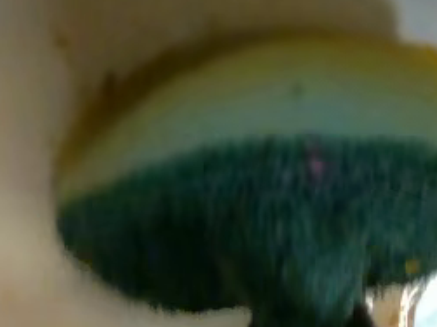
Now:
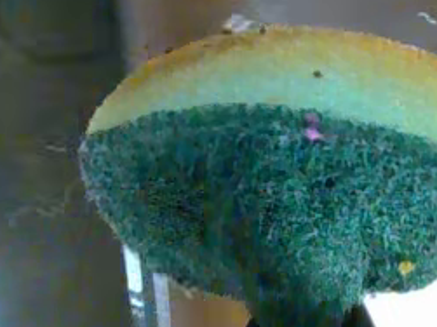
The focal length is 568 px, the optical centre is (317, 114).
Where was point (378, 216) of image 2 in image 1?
moved
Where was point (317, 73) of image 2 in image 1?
moved
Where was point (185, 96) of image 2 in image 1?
moved
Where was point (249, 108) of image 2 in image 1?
moved
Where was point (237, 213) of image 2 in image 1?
on the gripper
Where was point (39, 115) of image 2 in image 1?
out of view
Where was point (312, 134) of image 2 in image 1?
moved
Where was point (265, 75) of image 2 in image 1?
moved
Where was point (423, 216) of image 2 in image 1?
moved
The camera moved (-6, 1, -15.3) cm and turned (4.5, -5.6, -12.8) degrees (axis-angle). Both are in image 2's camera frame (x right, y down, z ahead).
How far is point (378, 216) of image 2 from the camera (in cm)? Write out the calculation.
Match in image 1: it moved, so can't triangulate
Estimated depth ≈ 7.6 cm
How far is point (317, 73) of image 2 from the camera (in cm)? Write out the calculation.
Match in image 1: it moved, so can't triangulate
Estimated depth ≈ 7.5 cm
